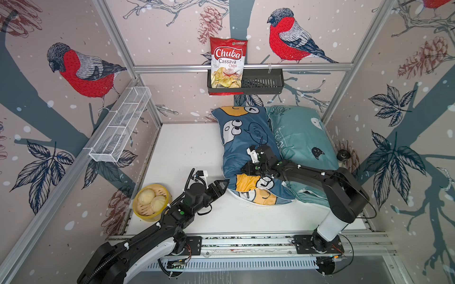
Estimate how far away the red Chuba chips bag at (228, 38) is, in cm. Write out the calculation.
Opposite edges: (209, 36), (248, 39)
Real size ≈ 19.0 cm
Size in the image = √((248 - 209)² + (39 - 36)²) = 39 px
Focal length ≈ 170 px
Distance from the camera = focal length · real size / size in the image = 170 · 19.0 / 39 = 82.8 cm
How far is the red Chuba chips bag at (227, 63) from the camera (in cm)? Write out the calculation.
Opposite edges: (225, 88), (229, 38)
Real size ≈ 23.8 cm
Size in the image = √((229 - 225)² + (88 - 38)²) = 50 px
Distance from the camera = focal length · real size / size in the image = 170 · 23.8 / 50 = 80.9 cm
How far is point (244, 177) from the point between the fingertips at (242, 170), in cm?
4.5
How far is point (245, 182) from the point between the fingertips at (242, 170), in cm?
6.9
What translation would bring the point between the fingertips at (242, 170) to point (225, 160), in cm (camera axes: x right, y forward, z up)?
-8.5, 4.0, 4.5
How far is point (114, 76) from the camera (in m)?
0.83
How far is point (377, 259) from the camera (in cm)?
75.1
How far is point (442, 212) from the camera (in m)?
0.56
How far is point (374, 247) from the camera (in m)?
0.75
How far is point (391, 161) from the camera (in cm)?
73.0
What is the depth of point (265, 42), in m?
0.89
